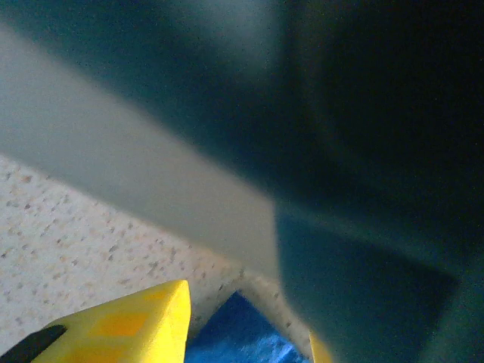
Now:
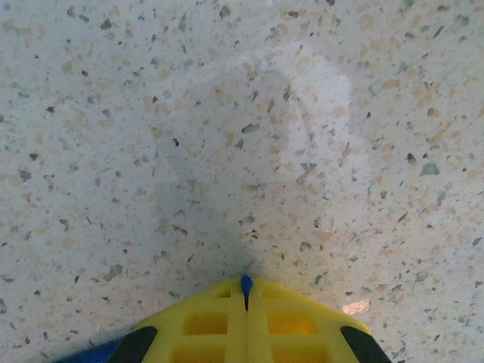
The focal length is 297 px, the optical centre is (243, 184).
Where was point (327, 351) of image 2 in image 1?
on the gripper
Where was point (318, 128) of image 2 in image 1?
[153, 242]
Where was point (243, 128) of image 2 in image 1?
[110, 249]
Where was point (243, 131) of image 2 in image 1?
[110, 251]
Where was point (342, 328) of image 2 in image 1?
on the gripper
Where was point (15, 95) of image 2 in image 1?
out of view
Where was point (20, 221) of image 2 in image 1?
out of view
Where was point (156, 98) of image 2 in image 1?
[59, 240]
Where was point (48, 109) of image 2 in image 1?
[2, 255]
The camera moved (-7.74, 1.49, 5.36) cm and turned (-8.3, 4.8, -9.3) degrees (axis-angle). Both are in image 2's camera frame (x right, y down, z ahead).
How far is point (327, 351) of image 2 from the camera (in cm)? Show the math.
Same point in image 1: it moves with the camera, so can't triangulate
Depth ≈ 5.7 cm
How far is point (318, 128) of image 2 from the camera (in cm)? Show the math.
Same point in image 1: (153, 242)
Lens distortion: small
Corrected for the turn = (153, 242) rotated by (8.3, -4.8, 9.3) degrees = (122, 182)
Parallax in x = 122 − 318 = -196 px
Pixels from centre = 122 − 243 = -121 px
Depth = (focal length × move right − pixels from centre × move ahead) / parallax = (297 × (-7.74) − (-121) × 5.36) / (-196) = (-2298.78 − (-648.56)) / (-196) = -1650.22 / (-196) = 8.4 cm
